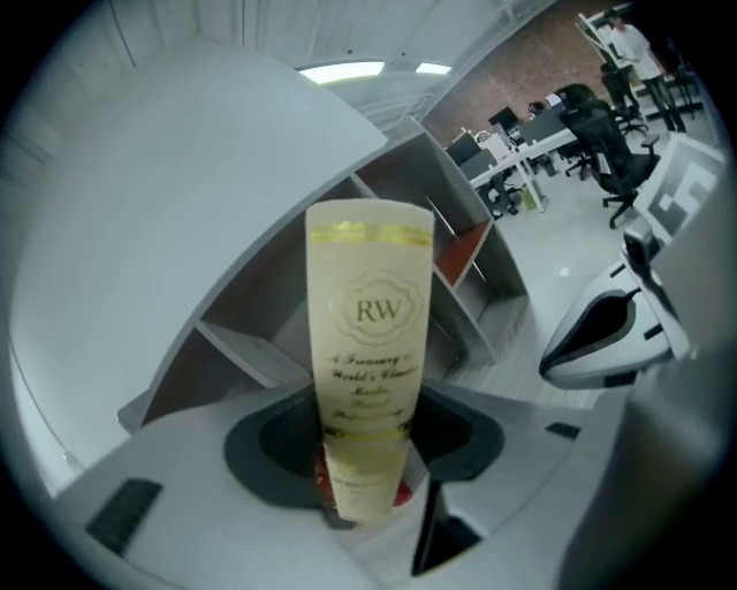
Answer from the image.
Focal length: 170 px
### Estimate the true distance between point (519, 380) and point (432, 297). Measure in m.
0.296 m

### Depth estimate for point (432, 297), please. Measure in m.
0.380 m

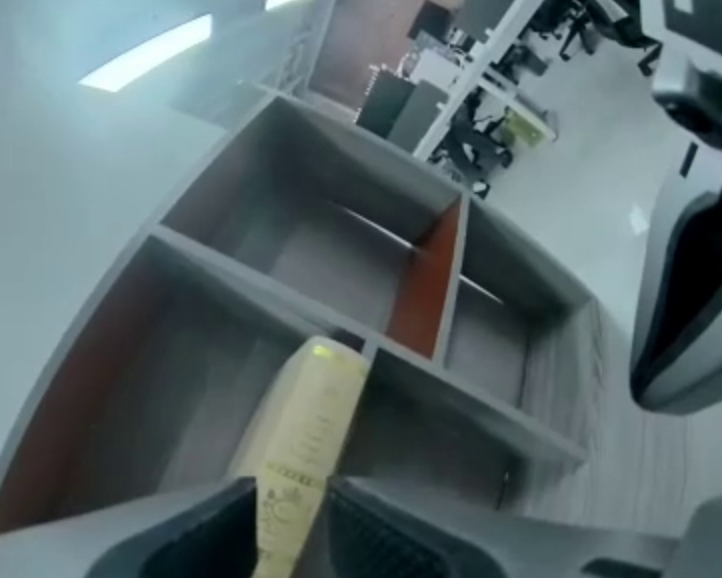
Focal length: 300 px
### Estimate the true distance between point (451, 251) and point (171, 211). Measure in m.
0.294 m

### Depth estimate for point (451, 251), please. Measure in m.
0.354 m

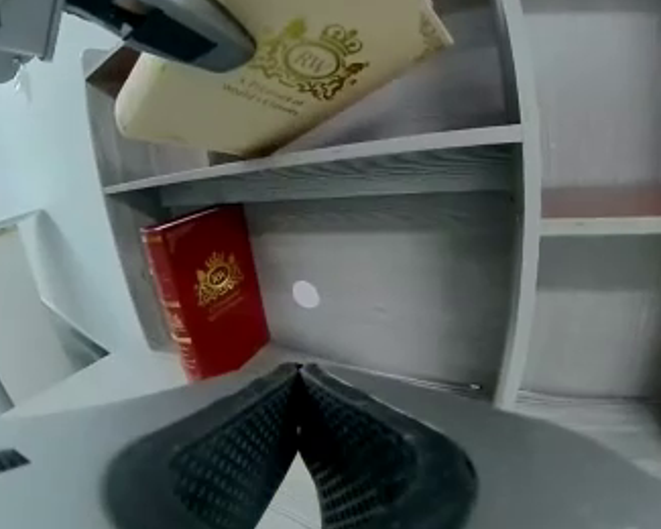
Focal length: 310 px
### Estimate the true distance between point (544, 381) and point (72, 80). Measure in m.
1.278 m

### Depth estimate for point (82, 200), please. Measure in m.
0.799 m

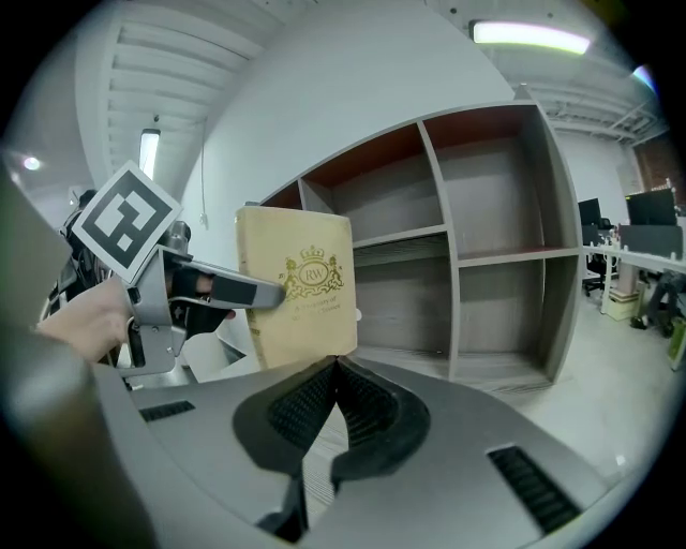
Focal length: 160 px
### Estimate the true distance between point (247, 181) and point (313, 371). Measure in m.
0.989 m

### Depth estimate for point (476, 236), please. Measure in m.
0.314 m

